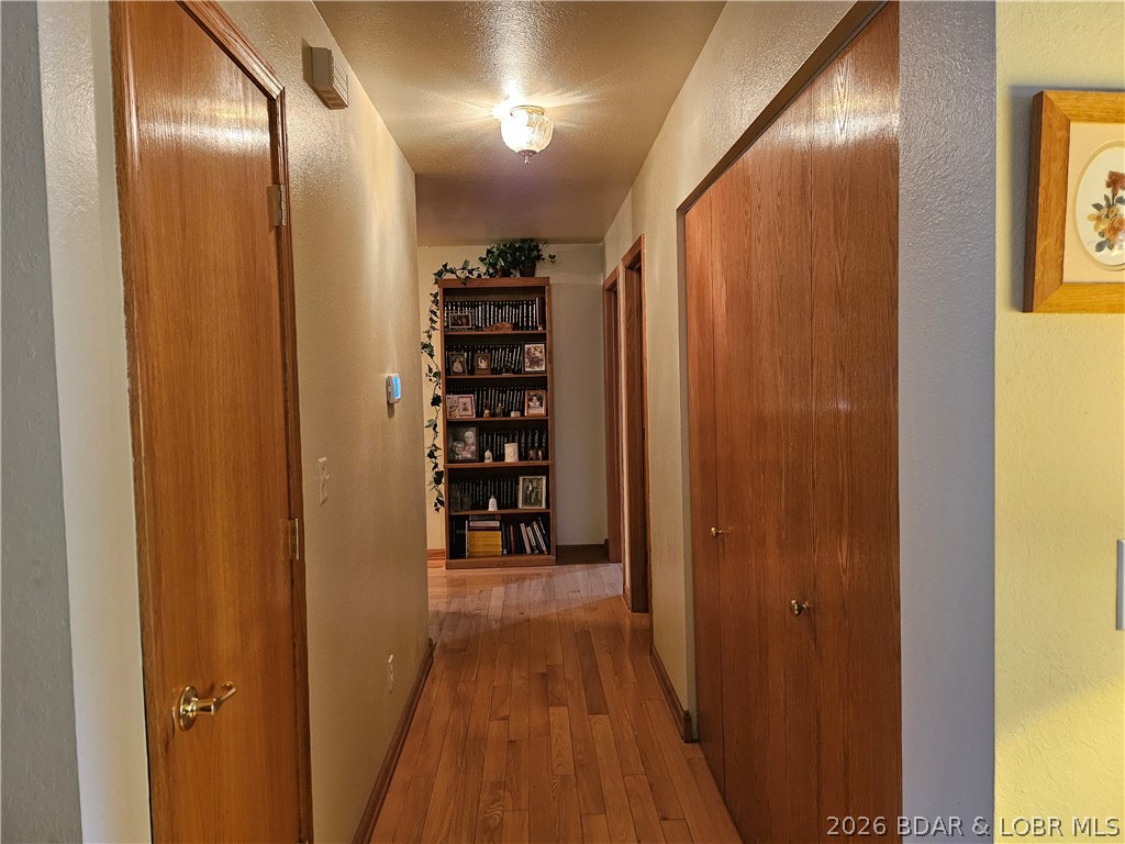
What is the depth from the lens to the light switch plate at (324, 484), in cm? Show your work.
Edges: (322, 457), (322, 505)
Physical size parallel to the image plane ≈ 12.7 cm
Apparent size = 505 - 457 = 48 px
Focal length ≈ 780 px
Distance = focal length · physical size / apparent size = 780 · 12.7 / 48 = 206.4 cm
